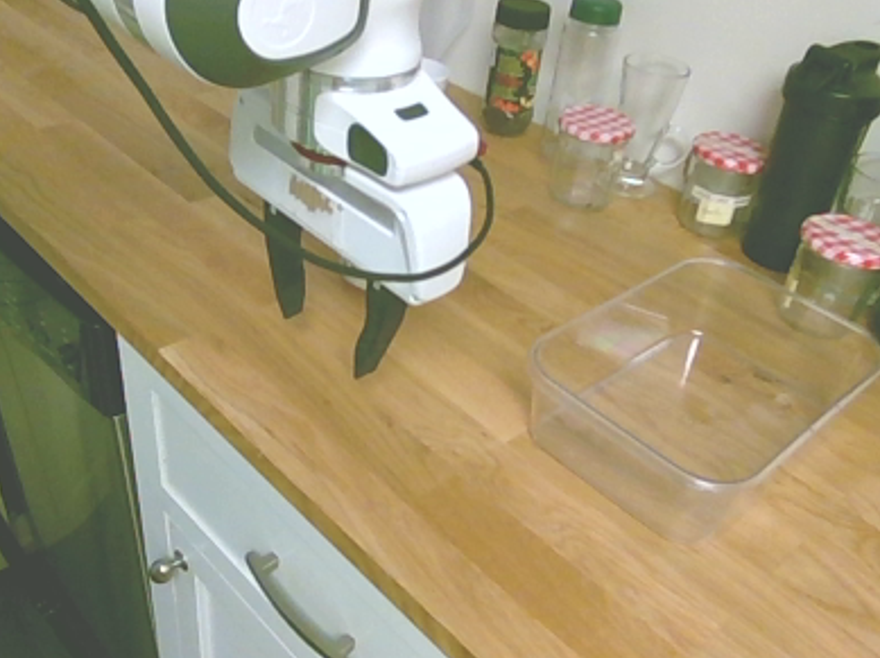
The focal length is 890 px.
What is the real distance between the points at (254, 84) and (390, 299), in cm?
18.5
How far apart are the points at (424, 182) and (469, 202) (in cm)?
3.3
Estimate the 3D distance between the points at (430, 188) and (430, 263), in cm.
4.3
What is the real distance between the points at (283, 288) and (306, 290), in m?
0.022
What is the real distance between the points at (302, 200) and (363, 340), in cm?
10.2
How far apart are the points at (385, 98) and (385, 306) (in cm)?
13.7
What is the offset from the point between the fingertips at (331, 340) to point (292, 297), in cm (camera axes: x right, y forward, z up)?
-2.9, 0.7, 3.2
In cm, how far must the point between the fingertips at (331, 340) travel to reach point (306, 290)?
4.5
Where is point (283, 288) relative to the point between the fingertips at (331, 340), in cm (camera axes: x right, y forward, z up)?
-3.5, -0.2, 3.8
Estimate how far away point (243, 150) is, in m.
0.609
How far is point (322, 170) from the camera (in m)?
0.557
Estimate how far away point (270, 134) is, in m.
0.583
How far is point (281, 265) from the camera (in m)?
0.643
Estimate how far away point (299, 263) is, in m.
0.647
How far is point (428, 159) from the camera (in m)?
0.485
